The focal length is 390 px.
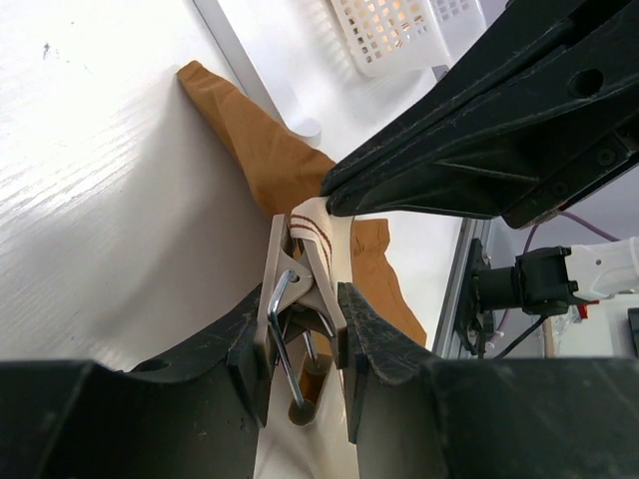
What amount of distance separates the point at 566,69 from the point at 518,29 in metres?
0.02

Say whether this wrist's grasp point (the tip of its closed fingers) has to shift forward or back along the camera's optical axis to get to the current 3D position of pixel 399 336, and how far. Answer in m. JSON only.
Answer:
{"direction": "back", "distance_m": 0.061}

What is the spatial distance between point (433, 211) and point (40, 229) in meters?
0.17

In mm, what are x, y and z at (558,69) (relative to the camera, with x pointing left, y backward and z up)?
(-66, -108, 49)

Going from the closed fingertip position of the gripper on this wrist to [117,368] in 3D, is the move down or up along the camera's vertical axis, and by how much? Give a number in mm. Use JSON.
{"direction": "down", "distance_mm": 44}

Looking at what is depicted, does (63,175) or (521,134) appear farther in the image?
(63,175)

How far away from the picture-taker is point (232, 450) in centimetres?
7.2

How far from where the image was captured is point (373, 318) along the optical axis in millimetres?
101

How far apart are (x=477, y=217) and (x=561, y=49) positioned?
2.70 inches

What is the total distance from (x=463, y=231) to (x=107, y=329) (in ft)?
1.85

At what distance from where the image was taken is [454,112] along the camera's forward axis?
11.9 centimetres

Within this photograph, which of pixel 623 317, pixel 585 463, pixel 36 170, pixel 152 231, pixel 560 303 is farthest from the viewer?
pixel 623 317

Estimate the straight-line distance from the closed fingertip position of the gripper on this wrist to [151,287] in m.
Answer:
0.10

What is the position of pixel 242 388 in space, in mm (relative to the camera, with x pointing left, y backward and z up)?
(16, -79, -29)

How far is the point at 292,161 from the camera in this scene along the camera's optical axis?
0.20 m

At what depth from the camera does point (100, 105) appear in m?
0.20

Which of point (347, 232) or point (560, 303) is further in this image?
point (560, 303)

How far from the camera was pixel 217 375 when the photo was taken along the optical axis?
0.216 ft

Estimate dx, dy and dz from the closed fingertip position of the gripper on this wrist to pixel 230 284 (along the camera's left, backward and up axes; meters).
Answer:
(0.053, -0.100, -0.009)

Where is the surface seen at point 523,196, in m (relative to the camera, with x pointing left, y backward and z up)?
(-0.080, -0.154, 0.019)

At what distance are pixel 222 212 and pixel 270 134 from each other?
0.221 ft

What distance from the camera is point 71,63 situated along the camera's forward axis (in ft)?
0.64

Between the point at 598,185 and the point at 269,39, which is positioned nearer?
the point at 598,185

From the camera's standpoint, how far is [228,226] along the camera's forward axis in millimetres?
257

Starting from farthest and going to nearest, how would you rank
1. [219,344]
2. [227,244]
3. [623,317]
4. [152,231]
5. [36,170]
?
[623,317] → [227,244] → [152,231] → [36,170] → [219,344]

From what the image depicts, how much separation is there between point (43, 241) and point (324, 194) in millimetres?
133

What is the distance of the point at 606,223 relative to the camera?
0.74 meters
